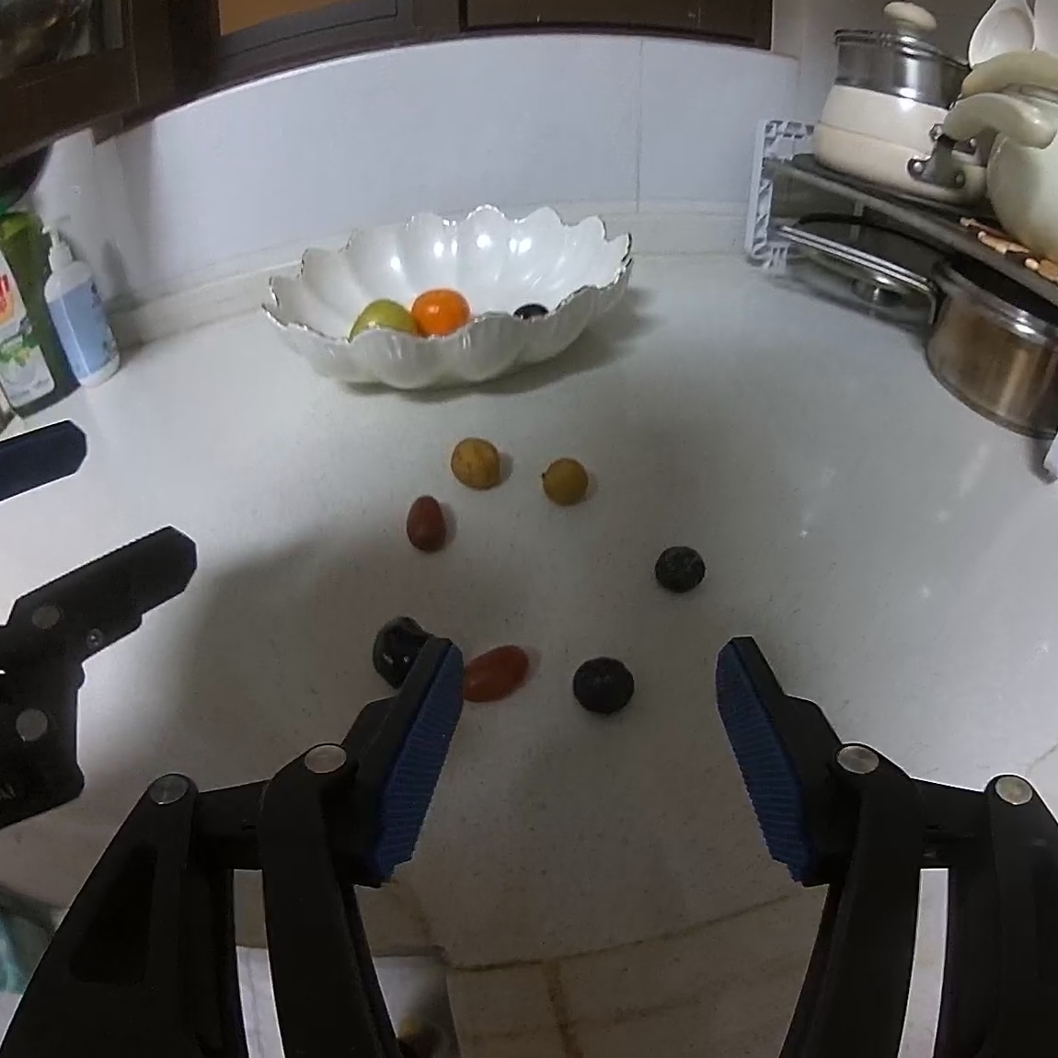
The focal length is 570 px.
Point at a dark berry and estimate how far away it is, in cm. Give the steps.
Position in the image: (604, 683)
Edges: (572, 685), (634, 685)
Span in the image = 634 - 572 = 62 px
Real span ~ 2.3 cm
Distance from the camera = focal length * real span / span in the image = 570 * 2.3 / 62 = 21.1 cm
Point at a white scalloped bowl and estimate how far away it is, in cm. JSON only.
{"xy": [501, 263], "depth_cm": 48.9}
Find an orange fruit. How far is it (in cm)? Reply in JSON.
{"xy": [441, 313], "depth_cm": 38.6}
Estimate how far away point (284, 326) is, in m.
0.328
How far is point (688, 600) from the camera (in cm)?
24.1
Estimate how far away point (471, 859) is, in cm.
15.7
